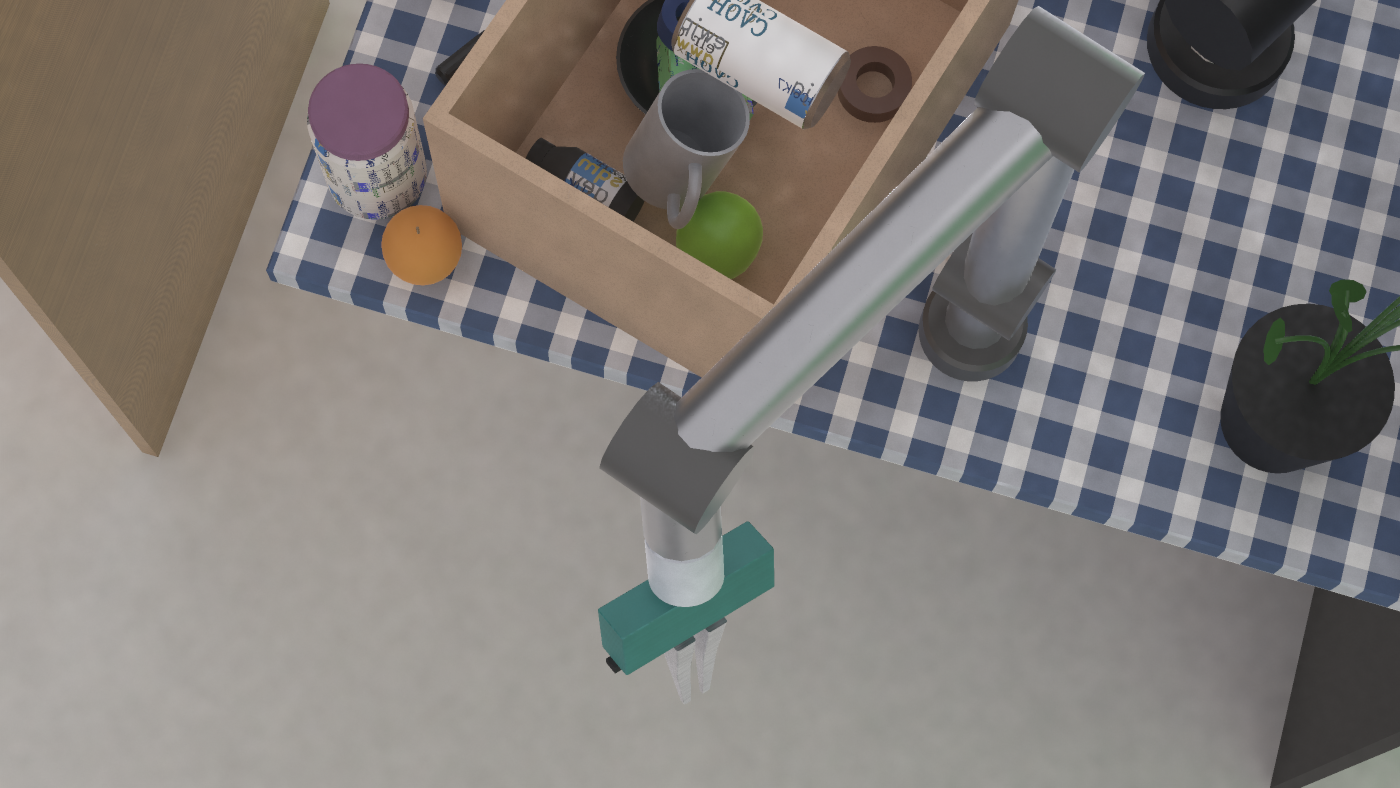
[request] How long do you think the mug is, in m? Roughly is fine.
[reply] 0.1 m.
[request] Compute the norm of the vector from the roll of tape located at (882, 65) to the can located at (763, 56).
A. 0.7 m
B. 0.4 m
C. 0.2 m
[reply] C.
[request] Does the mug stretch wider than 0.1 m?
A. No
B. Yes
[reply] A.
